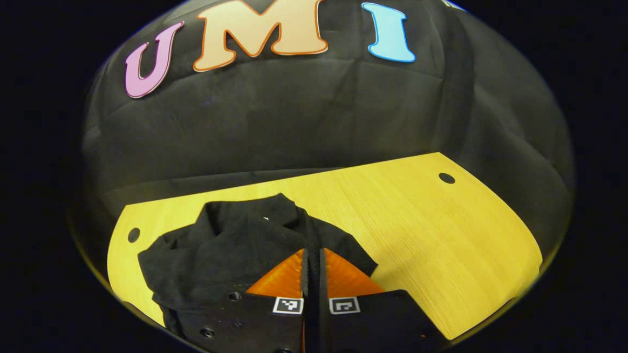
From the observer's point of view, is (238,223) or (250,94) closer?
(238,223)

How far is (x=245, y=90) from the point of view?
13.61 inches

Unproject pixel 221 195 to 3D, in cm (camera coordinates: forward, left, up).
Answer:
(35.0, 21.3, -4.8)

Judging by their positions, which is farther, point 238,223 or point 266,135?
point 266,135

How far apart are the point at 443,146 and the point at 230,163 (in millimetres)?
665

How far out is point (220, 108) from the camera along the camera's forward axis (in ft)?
1.17

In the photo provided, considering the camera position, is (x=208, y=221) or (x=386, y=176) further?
(x=386, y=176)

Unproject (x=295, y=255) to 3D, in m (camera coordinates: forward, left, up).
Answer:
(0.124, 0.015, -0.072)

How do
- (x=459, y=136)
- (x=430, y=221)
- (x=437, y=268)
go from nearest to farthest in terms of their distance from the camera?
(x=437, y=268) → (x=430, y=221) → (x=459, y=136)

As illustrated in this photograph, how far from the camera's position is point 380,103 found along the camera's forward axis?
0.41m

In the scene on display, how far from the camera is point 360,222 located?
276 millimetres

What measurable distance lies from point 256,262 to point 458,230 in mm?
345

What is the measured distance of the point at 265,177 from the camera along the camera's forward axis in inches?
19.32

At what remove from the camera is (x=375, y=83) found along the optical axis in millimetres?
378

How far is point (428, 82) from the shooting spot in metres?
0.33

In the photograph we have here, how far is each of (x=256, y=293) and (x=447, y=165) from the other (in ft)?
1.84

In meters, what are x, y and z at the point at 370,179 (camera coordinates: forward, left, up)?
(0.380, -0.132, -0.008)

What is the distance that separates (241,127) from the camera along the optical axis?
15.70 inches

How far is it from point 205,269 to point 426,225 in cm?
36.7

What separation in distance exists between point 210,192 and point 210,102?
26.0 cm

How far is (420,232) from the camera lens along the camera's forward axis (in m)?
0.23

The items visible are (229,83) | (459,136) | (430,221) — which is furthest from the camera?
(459,136)

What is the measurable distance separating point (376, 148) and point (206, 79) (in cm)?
53.4
